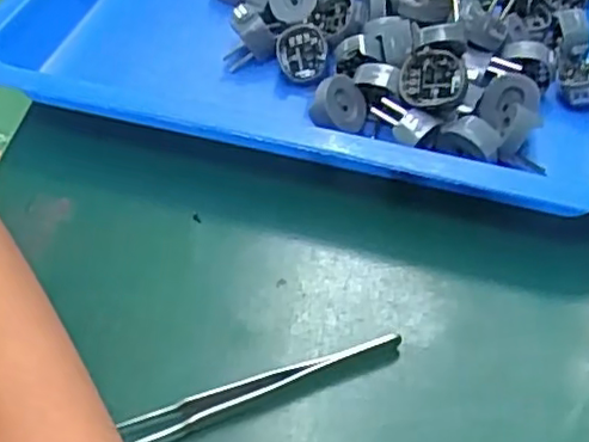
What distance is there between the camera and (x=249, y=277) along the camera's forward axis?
12.39 inches

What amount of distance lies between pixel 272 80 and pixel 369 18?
59 mm

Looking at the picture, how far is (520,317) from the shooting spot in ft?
0.986

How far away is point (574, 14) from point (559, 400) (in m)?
0.215

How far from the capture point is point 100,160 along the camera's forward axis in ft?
1.199

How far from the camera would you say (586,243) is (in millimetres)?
328

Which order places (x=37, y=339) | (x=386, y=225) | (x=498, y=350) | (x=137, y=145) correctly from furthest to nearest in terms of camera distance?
(x=137, y=145), (x=386, y=225), (x=498, y=350), (x=37, y=339)

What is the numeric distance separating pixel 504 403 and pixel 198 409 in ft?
0.357

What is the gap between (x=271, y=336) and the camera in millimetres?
293

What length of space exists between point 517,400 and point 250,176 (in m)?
0.158

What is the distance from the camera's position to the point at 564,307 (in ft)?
0.999

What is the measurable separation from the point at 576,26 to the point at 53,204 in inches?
10.75

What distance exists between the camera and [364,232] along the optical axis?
13.23 inches

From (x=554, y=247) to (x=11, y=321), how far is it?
223mm

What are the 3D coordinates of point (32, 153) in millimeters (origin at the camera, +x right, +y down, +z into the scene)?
(-127, -33, 362)

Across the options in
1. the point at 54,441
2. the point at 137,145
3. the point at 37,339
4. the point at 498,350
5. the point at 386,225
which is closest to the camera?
the point at 54,441

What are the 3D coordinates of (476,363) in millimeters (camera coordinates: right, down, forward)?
(67, 53, 285)

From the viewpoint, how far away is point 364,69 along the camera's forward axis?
0.360 metres

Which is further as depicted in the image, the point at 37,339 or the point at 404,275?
the point at 404,275

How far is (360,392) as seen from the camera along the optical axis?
281 millimetres

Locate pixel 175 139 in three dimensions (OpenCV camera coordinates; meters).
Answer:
(-0.059, -0.041, 0.372)

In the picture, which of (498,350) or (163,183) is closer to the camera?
(498,350)

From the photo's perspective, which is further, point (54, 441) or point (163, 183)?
point (163, 183)
